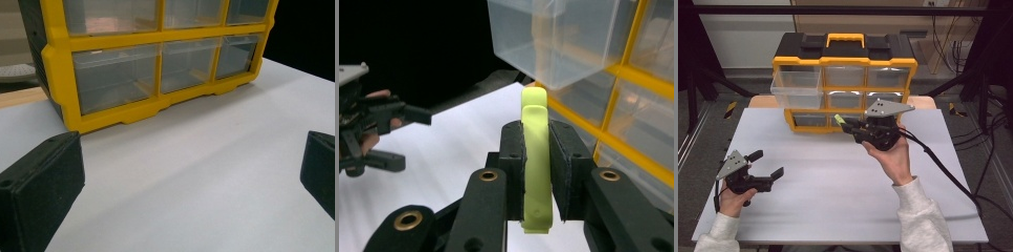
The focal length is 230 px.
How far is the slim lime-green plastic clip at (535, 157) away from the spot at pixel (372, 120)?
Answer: Around 0.29 m.
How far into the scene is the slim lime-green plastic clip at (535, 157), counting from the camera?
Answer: Around 0.09 m.
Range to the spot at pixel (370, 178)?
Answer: Around 0.41 m.
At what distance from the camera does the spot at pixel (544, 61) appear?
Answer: Around 0.21 m.
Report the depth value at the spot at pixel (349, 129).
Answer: Around 0.29 m.
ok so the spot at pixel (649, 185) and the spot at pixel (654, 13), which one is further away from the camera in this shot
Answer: The spot at pixel (649, 185).
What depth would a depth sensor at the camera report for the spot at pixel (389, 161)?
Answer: Around 0.26 m.
